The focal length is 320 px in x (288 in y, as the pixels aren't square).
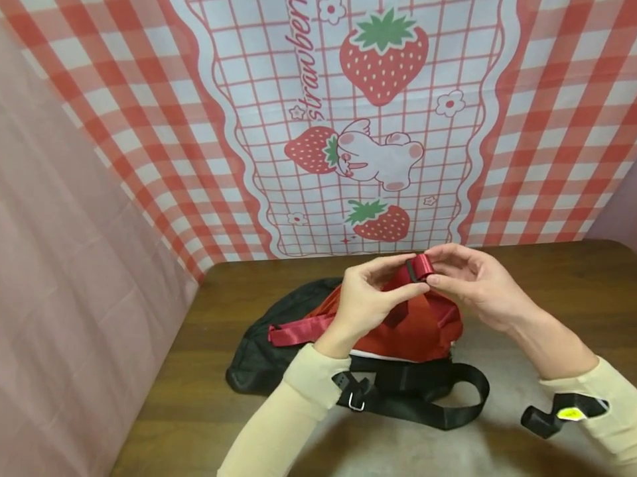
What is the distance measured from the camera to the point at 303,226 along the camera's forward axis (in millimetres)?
756

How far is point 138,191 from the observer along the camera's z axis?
0.64 meters

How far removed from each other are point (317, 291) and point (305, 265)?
4.80 inches

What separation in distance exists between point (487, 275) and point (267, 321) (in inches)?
17.97

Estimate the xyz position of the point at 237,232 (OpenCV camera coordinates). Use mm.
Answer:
(-200, -17, 793)

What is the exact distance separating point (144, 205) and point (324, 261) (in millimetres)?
454

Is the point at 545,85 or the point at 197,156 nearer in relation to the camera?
the point at 545,85

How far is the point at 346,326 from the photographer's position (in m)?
0.40

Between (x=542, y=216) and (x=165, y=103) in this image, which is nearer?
(x=165, y=103)

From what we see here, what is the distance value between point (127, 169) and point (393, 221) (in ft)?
1.79

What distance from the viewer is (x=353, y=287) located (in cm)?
41.8

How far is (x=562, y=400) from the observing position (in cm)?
35.4

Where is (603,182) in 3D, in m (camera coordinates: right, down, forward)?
(0.556, -0.120, 0.618)

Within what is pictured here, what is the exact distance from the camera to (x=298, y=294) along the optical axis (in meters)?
0.73

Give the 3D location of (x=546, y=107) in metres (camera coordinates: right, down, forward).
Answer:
(0.377, -0.241, 0.526)

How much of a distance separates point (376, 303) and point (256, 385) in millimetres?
336

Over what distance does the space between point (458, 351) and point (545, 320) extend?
275mm

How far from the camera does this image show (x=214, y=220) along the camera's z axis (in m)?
0.77

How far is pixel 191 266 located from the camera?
81.3 cm

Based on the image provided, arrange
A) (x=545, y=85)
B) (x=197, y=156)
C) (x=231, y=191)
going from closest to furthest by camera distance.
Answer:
1. (x=545, y=85)
2. (x=197, y=156)
3. (x=231, y=191)

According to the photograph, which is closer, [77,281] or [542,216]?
[77,281]

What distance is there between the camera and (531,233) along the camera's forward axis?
732mm

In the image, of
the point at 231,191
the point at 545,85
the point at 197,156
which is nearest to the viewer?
the point at 545,85
